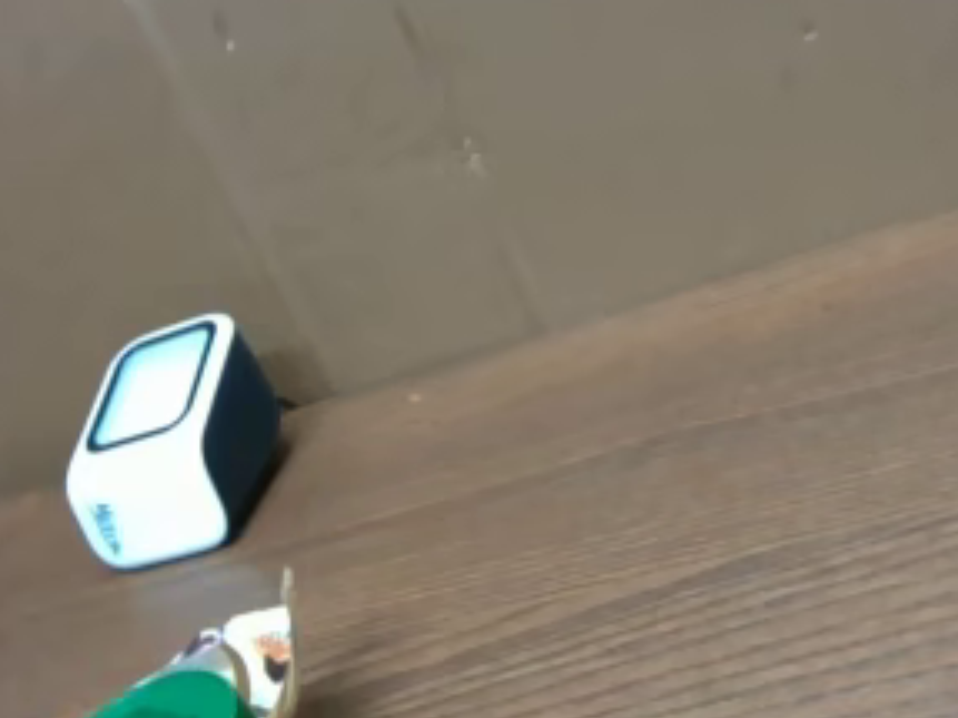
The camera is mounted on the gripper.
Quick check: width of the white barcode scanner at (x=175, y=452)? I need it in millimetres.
~124 millimetres
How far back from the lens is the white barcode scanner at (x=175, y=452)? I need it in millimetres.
~559 millimetres
